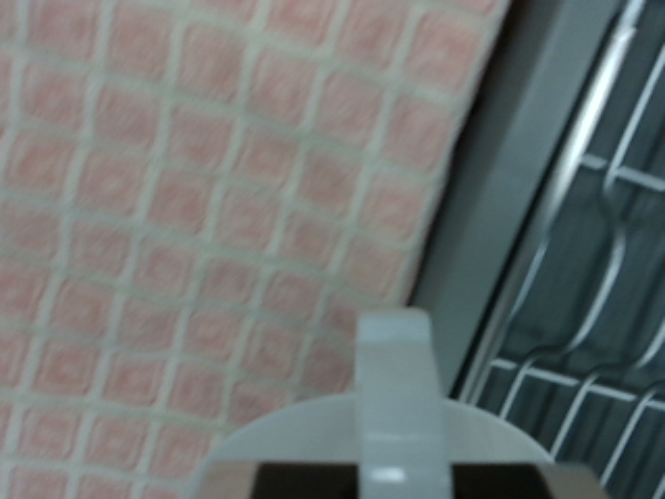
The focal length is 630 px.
Prompt: Need the closer of the spot at pixel (516, 352) and the spot at pixel (32, 181) to the camera. Reply in plain English.
Response: It looks like the spot at pixel (32, 181) is nearer.

Prompt: Which one is more distant from the lens: the spot at pixel (158, 381) or the spot at pixel (102, 84)? Reply in plain English.
Response: The spot at pixel (158, 381) is more distant.

Prompt: Tell me the distance from the viewpoint to the spot at pixel (368, 46). (Unit: cm) Reply in plain English.
Response: Approximately 19.1 cm.

Prompt: Which one is farther, camera-wise: the spot at pixel (294, 394) or the spot at pixel (514, 258)? Reply in plain English.
Response: Farther: the spot at pixel (294, 394)

Prompt: I'm wondering how far the spot at pixel (294, 394) is from the spot at pixel (158, 381). (Unit: cm) Reply in plain English.
Response: They're about 4.8 cm apart.

